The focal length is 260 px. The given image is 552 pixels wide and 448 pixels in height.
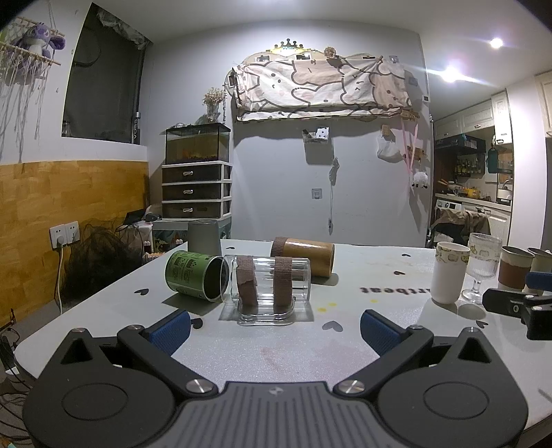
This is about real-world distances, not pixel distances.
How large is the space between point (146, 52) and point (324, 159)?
1438 millimetres

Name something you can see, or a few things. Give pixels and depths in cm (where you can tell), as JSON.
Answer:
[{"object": "clear glass cup", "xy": [272, 286]}, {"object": "tan bamboo cup", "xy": [318, 256], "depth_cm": 49.1}, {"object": "green cup", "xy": [195, 275], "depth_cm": 37.8}, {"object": "white table", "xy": [276, 355], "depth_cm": 28.1}, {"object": "grey cup", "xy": [204, 237], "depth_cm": 47.3}]

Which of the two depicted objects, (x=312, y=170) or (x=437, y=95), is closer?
(x=312, y=170)

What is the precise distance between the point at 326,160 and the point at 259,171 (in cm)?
36.2

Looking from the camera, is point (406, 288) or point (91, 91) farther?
point (91, 91)

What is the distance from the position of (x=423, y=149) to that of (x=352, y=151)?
420 mm

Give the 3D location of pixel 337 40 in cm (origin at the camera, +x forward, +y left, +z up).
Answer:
(107.2, -35.7, 120.5)

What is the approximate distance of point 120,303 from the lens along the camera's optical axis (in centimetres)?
38.0

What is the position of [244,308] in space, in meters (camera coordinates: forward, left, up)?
(0.389, 0.048, -0.088)

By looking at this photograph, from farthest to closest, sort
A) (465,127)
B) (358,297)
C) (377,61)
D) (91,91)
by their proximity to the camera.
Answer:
1. (465,127)
2. (377,61)
3. (91,91)
4. (358,297)

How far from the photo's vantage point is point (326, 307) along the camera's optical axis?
0.398 metres

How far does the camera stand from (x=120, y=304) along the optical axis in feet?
1.236

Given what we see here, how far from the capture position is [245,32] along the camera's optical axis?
44.03 inches

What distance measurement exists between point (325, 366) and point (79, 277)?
942 millimetres

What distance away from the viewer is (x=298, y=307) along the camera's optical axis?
0.393 meters

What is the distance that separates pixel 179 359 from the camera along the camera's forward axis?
26.3cm

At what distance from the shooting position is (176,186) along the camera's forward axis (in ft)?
3.915

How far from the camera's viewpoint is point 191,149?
1.191 metres
